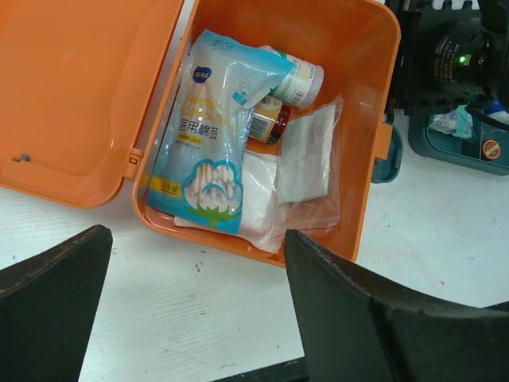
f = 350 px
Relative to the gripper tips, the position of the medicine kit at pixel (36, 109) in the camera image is higher.
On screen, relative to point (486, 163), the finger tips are lower.
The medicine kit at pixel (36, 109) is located 16.8 cm from the end effector's fingertips.
